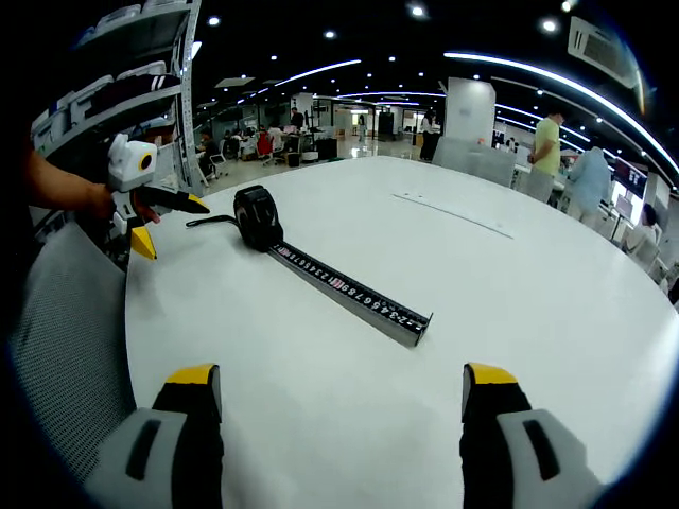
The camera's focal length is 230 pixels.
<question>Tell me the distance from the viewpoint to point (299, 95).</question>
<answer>~476.4 centimetres.</answer>
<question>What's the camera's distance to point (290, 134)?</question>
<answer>~423.2 centimetres.</answer>
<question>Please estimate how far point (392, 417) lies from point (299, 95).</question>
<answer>~663.1 centimetres.</answer>
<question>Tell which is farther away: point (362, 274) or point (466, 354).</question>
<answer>Point (362, 274).</answer>
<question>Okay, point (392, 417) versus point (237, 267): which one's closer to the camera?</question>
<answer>Point (392, 417).</answer>
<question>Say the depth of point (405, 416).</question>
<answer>~13.0 centimetres.</answer>
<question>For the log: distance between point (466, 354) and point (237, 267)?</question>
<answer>~28.7 centimetres.</answer>
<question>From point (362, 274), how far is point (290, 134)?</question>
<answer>~499.5 centimetres.</answer>
